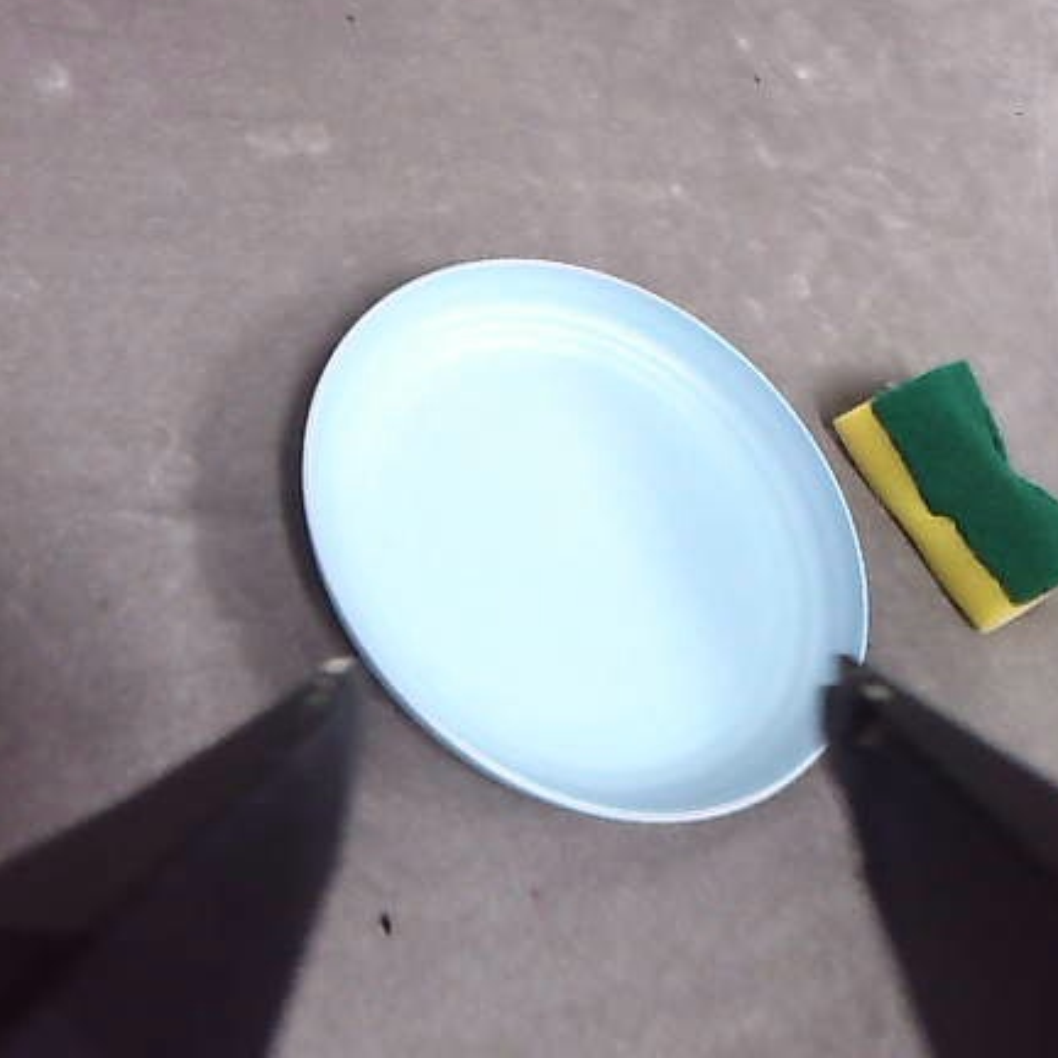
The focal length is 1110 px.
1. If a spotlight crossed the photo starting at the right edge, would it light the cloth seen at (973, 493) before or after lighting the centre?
Before
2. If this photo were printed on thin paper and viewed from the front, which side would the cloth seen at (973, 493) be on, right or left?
Right
